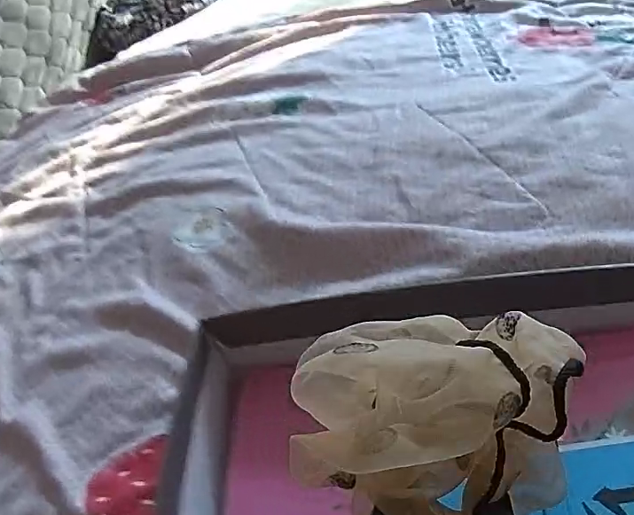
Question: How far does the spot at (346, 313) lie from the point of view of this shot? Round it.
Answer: I'd say 20 cm.

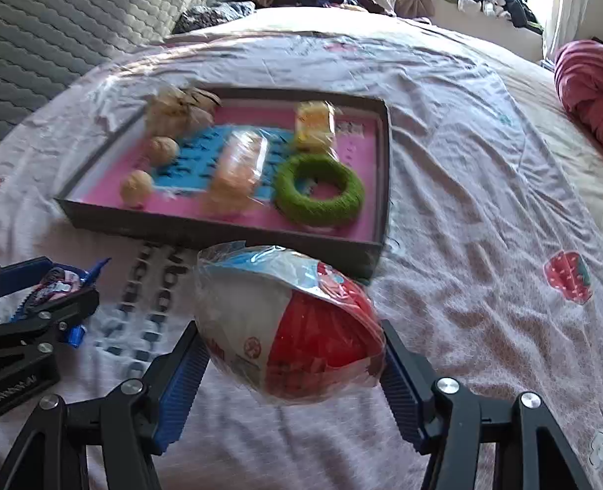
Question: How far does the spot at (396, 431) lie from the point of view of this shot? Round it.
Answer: I'd say 13 cm.

